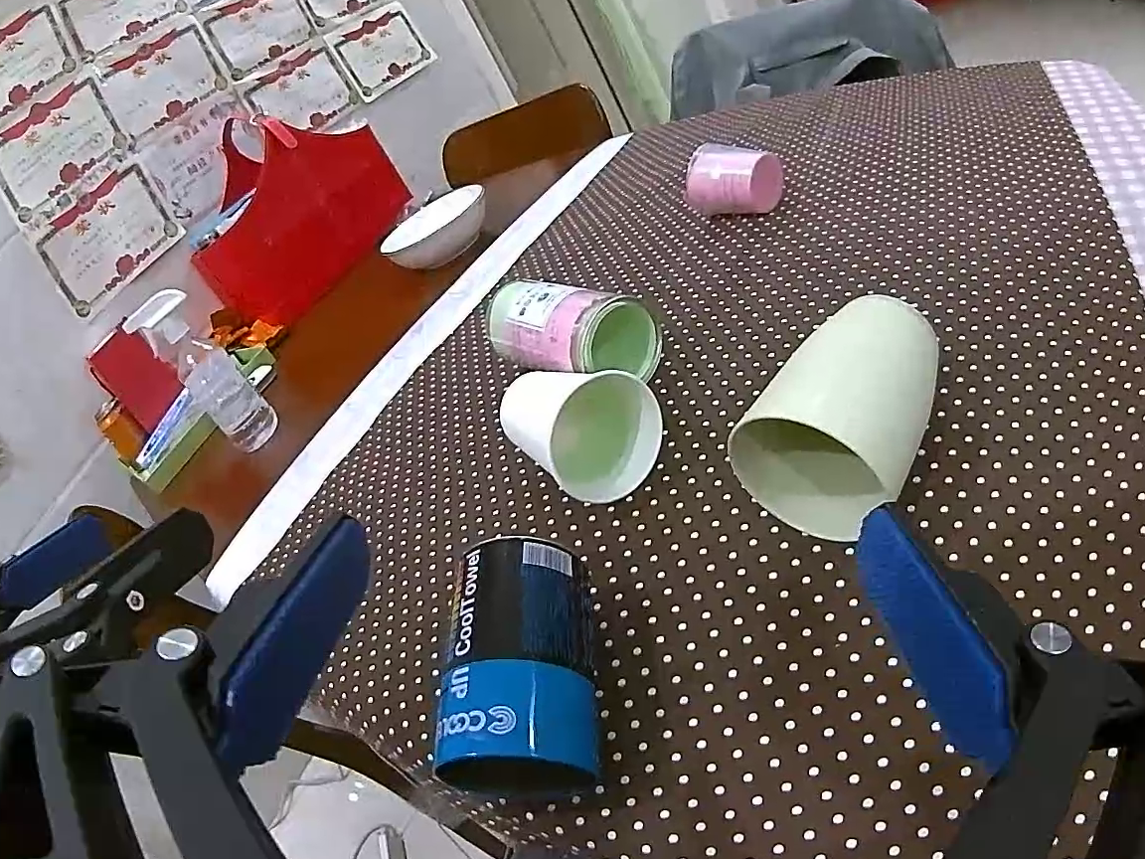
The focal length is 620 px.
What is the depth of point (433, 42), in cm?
149.6
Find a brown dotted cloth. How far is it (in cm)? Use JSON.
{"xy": [779, 765], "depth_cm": 18.8}
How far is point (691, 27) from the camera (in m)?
2.273
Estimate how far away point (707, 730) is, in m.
0.213
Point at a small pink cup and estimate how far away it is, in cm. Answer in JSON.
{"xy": [730, 182], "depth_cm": 51.5}
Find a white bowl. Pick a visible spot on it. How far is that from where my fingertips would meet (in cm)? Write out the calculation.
Where the fingertips would meet: at (618, 510), depth ≈ 12.9 cm
White bowl: at (448, 236), depth ≈ 78.4 cm
Forward = object depth - fingertip depth = 78.4 - 12.9 = 65.5 cm
Right of the fingertips ≈ -21.9 cm
Down from the fingertips ≈ -17.6 cm
Total distance = √(forward² + right² + down²) = √(65.5² + (-21.9)² + (-17.6)²) = 71.3 cm
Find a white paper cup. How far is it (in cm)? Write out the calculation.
Pixel: (591, 429)
Edge pixels: (581, 374), (581, 500)
Size in the image = 500 - 374 = 126 px
Actual size ≈ 7.0 cm
Distance = focal length · actual size / size in the image = 620 · 7.0 / 126 = 34.4 cm
